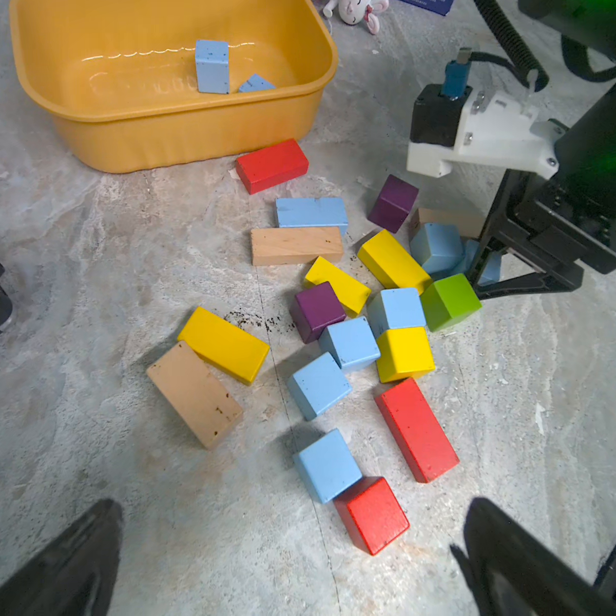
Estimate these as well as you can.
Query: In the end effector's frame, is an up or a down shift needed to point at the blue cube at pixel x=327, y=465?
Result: down
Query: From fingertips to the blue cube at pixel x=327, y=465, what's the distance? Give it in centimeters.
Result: approx. 11.8cm
